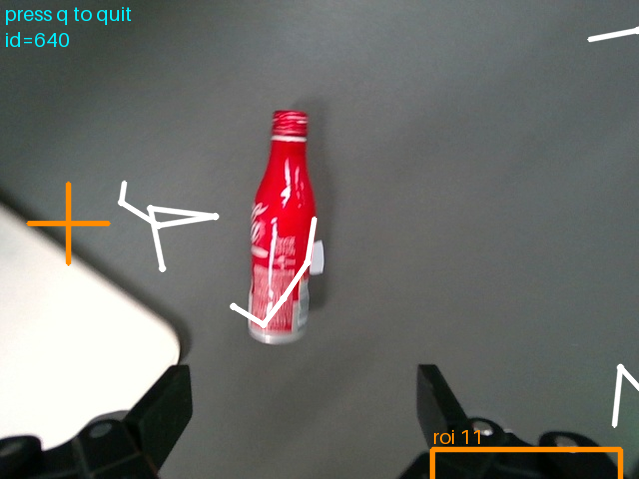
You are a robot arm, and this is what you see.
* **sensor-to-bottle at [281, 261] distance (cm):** 29.8
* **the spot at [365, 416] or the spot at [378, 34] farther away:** spot at [365, 416]
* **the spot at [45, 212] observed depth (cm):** 32.8
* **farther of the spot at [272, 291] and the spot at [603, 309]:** spot at [603, 309]
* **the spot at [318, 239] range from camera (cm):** 35.1
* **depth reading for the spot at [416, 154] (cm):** 33.8
